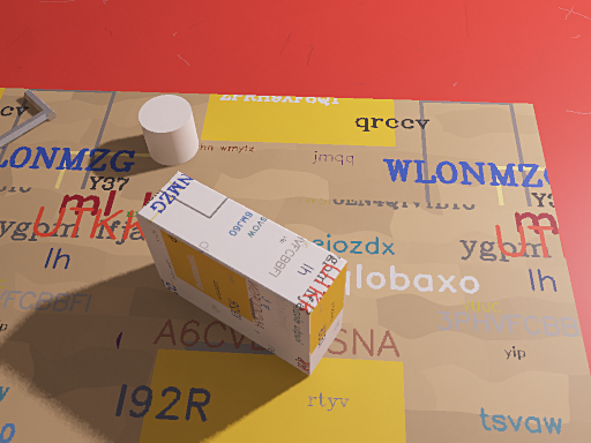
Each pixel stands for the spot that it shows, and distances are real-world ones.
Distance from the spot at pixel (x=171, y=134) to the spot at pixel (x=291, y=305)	133 millimetres
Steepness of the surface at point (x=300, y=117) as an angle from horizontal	0 degrees
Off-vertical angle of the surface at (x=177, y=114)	90 degrees
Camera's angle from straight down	35 degrees
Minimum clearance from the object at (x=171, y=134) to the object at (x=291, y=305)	54 millimetres
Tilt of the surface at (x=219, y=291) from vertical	0 degrees
